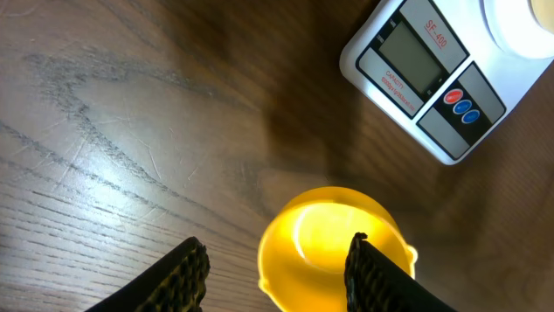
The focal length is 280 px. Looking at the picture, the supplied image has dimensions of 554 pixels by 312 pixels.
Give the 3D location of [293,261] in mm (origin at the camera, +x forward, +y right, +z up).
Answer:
(143, 8, -53)

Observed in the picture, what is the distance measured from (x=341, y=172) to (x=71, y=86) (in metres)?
0.177

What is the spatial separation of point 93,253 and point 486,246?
41.6 centimetres

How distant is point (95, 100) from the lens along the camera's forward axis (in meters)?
0.146

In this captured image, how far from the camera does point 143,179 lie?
0.170 metres

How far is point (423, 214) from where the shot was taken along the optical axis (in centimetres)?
27.7

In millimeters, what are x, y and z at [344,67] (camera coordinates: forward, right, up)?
(173, 41, 54)

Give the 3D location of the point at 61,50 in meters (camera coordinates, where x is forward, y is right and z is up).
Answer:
(0.132, -0.101, 0.049)

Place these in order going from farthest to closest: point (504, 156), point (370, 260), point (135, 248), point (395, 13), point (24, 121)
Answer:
point (504, 156), point (135, 248), point (395, 13), point (24, 121), point (370, 260)

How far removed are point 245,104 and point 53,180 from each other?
0.372 ft

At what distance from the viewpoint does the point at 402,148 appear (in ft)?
0.759

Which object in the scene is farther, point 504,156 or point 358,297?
point 504,156

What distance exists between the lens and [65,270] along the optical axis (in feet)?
0.581

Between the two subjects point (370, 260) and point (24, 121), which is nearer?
point (370, 260)

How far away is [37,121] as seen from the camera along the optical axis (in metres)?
0.141

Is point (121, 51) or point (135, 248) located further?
point (135, 248)

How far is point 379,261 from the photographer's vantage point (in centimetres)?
7.5

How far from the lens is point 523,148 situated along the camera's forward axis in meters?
0.290

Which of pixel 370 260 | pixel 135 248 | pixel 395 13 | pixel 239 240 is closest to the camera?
pixel 370 260

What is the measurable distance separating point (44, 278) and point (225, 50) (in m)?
0.178

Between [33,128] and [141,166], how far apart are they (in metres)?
0.053

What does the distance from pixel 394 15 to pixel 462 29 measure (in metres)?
0.052

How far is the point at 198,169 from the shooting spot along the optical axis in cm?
18.0
